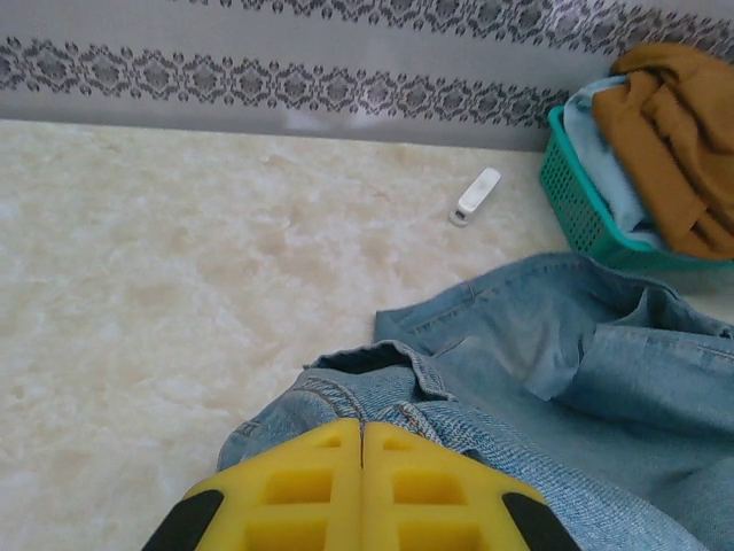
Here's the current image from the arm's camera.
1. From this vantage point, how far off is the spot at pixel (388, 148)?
70.0 cm
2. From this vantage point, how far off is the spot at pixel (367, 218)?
61.4 cm
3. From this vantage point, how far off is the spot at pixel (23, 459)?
38.8 cm
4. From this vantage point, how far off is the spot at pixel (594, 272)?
53.7 cm
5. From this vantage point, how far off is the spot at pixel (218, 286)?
51.5 cm
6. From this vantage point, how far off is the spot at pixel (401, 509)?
6.0 cm
